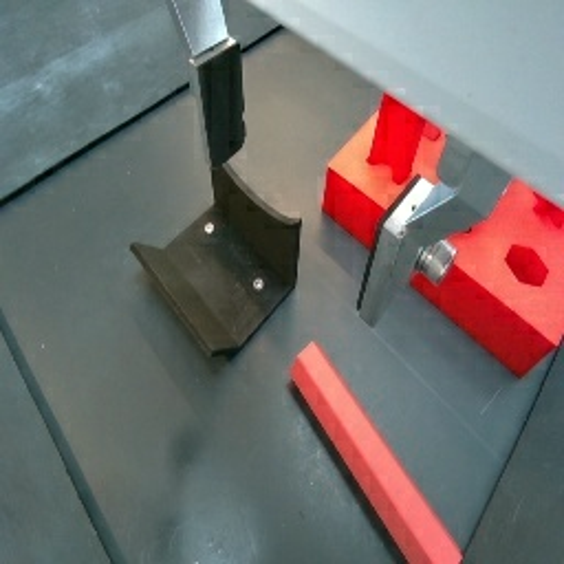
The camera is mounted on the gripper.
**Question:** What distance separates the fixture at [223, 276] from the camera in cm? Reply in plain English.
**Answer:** 34.2 centimeters from the camera.

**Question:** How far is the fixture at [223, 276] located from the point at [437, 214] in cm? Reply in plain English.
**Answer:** About 26.5 centimeters, straight-line.

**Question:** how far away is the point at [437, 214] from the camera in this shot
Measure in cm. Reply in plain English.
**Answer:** Depth: 9.5 centimeters.

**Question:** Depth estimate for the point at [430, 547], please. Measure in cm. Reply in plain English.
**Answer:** The camera is 22.4 centimeters from the point at [430, 547].

